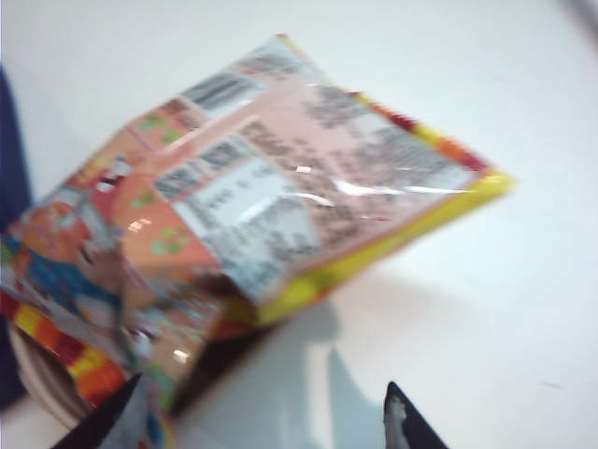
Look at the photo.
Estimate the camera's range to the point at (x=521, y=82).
26.2cm.

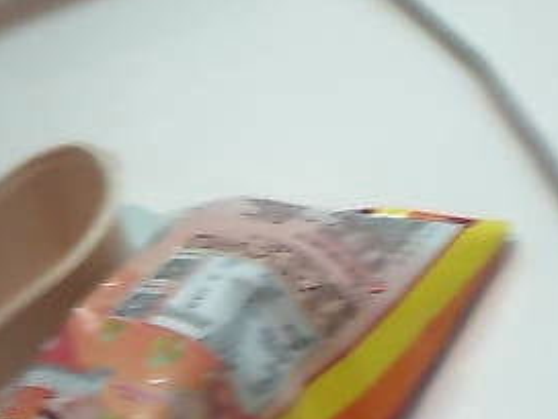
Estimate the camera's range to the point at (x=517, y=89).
35.8cm.

